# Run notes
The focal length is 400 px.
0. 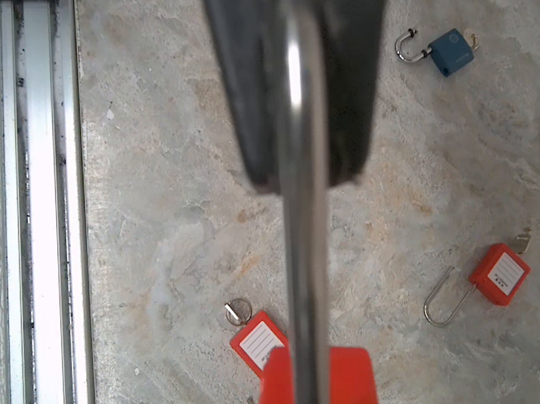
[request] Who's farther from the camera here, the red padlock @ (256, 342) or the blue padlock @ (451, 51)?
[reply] the blue padlock
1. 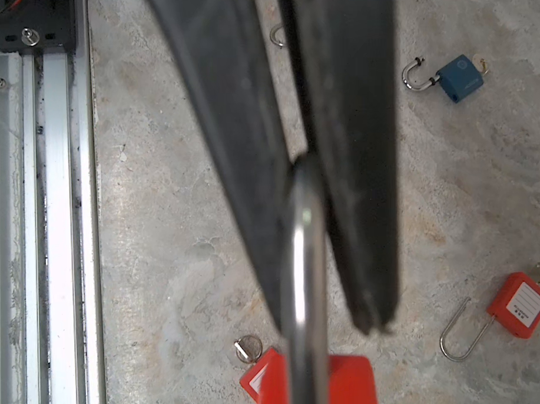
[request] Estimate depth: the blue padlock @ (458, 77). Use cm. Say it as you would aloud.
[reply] forty centimetres
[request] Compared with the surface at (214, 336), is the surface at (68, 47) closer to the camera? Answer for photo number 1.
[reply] nope
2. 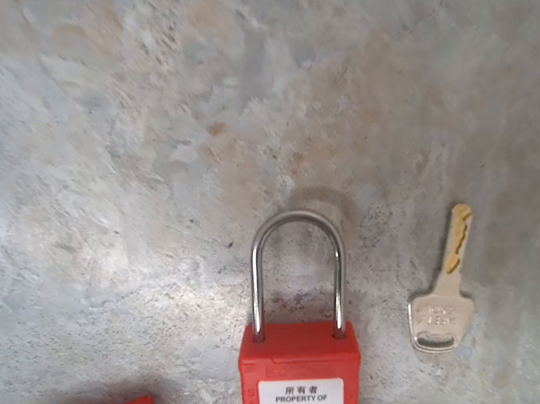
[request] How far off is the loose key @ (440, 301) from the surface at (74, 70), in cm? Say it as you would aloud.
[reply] fourteen centimetres
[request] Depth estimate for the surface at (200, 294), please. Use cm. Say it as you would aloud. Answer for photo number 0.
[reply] thirty-six centimetres
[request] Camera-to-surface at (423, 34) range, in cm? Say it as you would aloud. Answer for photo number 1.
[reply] forty-three centimetres
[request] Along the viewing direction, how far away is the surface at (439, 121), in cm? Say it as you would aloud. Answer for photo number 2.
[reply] twelve centimetres
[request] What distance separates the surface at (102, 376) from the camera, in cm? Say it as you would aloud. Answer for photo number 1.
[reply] thirty-five centimetres
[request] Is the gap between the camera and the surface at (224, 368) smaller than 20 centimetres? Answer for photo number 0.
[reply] nope
